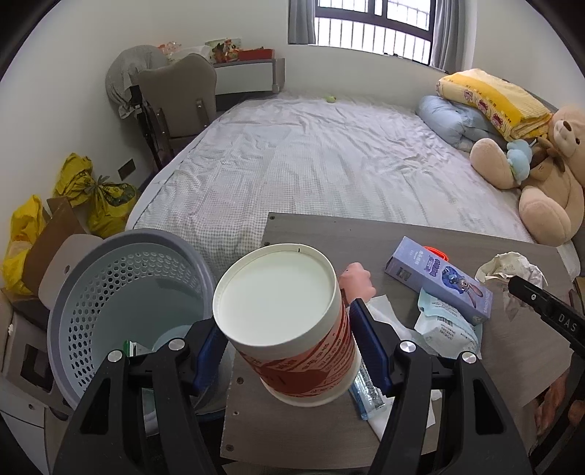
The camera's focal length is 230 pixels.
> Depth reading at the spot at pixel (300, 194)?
50.6 cm
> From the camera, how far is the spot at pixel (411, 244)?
24.8 cm
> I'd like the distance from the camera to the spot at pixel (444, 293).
20.7 cm
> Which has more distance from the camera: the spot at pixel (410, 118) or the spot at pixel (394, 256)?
the spot at pixel (410, 118)
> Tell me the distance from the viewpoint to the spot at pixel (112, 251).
25.4 cm
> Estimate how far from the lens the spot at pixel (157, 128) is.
104.4 cm
